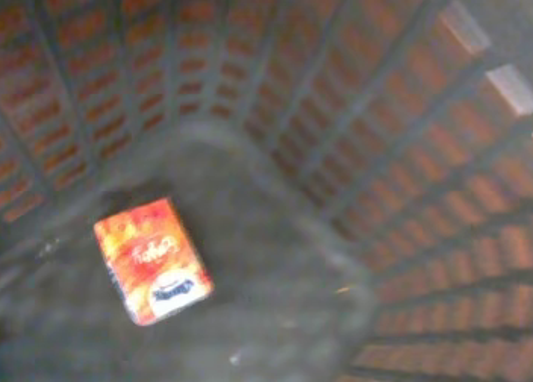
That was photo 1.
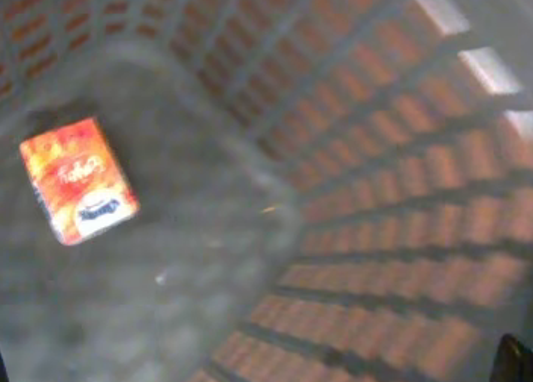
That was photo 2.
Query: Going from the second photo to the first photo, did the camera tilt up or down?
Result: Up.
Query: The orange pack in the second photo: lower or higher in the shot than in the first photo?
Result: Higher.
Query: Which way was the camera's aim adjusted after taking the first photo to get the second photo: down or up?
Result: Down.
